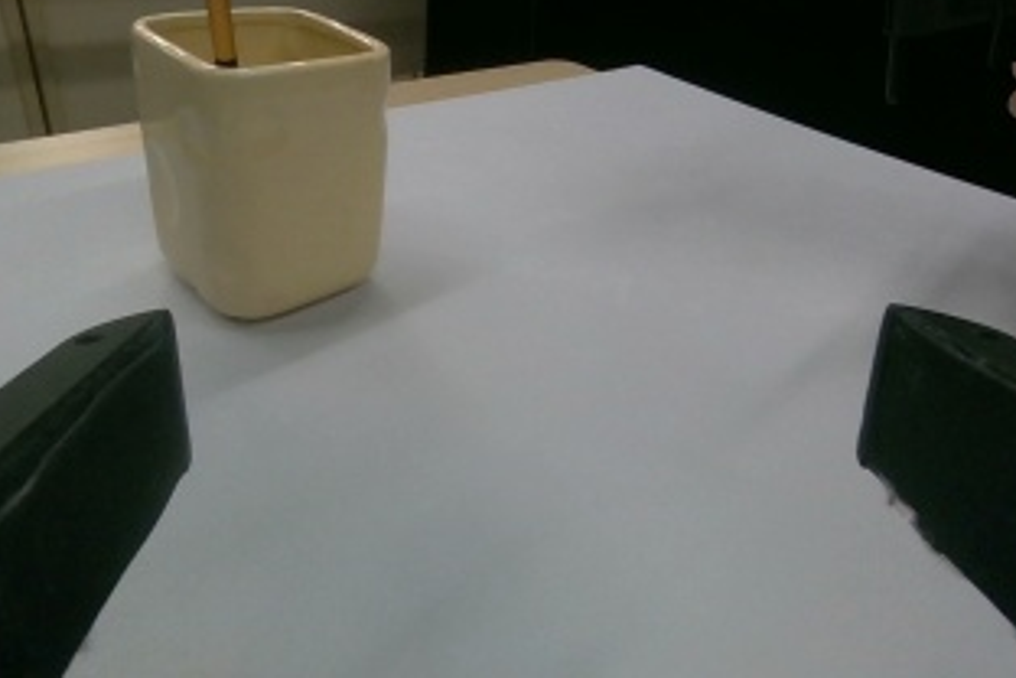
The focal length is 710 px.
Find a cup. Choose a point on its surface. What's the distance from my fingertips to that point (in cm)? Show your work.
Where the fingertips would meet: at (514, 333), depth ≈ 11.4 cm
Cup: at (258, 154), depth ≈ 25.5 cm
Ahead = object depth - fingertip depth = 25.5 - 11.4 = 14.1 cm
Right of the fingertips ≈ -8.0 cm
Down from the fingertips ≈ -5.5 cm
Total distance = sqrt(ahead^2 + right^2 + down^2) = sqrt(14.1^2 + (-8.0)^2 + (-5.5)^2) = 17.1 cm
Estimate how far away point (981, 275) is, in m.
0.408
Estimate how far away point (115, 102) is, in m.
1.460
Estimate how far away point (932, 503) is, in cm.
7.4
